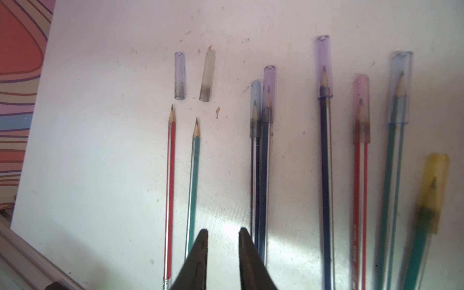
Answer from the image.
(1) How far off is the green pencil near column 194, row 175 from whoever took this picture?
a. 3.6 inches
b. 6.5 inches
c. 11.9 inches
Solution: b.
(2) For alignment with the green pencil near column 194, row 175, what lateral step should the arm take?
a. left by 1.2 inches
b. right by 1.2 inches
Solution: a.
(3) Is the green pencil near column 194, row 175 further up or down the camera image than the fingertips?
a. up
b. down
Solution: a.
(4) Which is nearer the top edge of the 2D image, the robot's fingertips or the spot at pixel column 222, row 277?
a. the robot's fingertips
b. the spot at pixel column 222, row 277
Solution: a.
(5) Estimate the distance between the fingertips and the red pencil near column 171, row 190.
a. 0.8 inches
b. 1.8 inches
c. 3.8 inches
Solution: c.
